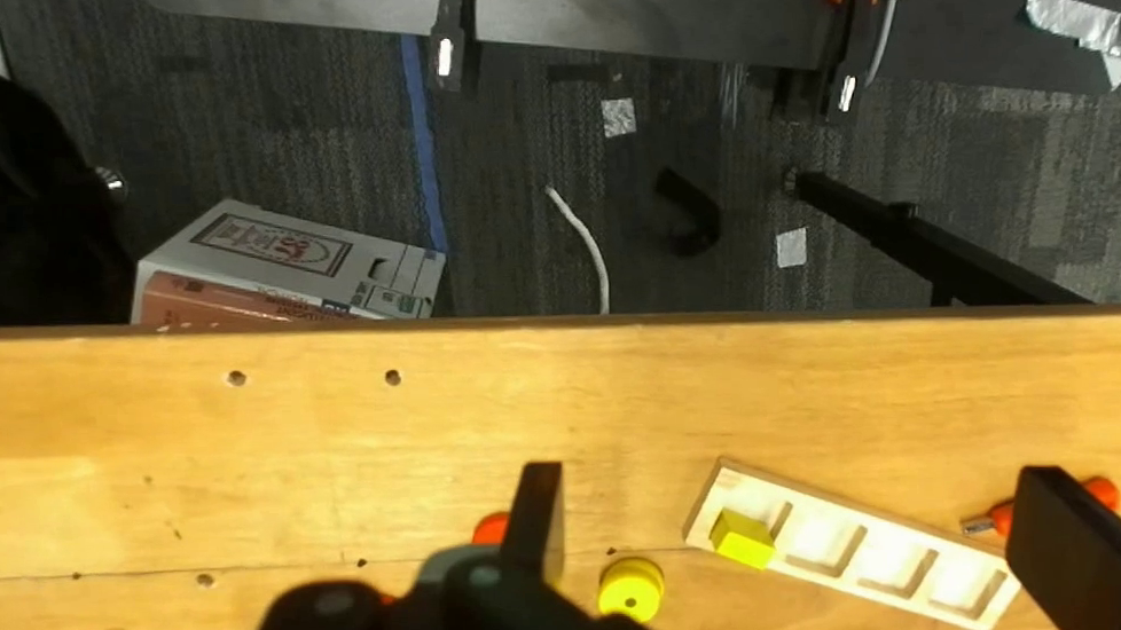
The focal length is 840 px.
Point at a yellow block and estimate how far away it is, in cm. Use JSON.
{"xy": [744, 540], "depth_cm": 47.0}
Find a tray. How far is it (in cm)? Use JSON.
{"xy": [744, 491], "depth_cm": 48.4}
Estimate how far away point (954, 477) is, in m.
0.498
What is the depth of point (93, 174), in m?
1.163
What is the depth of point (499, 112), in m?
1.212
